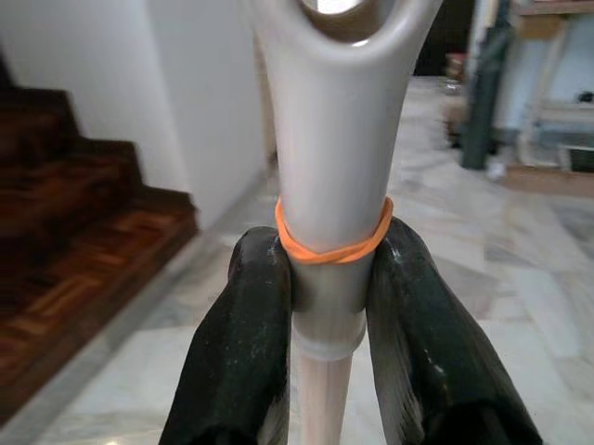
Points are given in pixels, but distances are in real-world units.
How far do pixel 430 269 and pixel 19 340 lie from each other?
1034 mm

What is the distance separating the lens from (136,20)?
3.081ft

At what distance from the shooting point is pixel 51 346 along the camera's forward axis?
84.8 centimetres

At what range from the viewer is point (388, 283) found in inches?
2.91

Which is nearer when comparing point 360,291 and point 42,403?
point 360,291

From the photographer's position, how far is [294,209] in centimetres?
7.2

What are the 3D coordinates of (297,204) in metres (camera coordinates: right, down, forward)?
(-0.001, -0.003, 0.070)

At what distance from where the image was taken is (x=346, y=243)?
0.072 metres

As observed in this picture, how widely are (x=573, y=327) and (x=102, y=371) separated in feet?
3.989

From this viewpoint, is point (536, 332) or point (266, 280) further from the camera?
point (536, 332)

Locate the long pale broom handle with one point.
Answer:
(329,185)

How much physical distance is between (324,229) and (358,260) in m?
0.011

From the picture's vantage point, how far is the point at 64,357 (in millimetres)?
875

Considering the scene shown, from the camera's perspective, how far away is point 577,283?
110.9 cm

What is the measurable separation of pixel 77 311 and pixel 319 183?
1.012 metres

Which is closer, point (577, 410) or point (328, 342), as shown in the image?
point (328, 342)

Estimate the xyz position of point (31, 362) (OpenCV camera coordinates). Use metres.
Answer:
(-0.582, 0.302, 0.818)

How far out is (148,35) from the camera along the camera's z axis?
3.136 feet
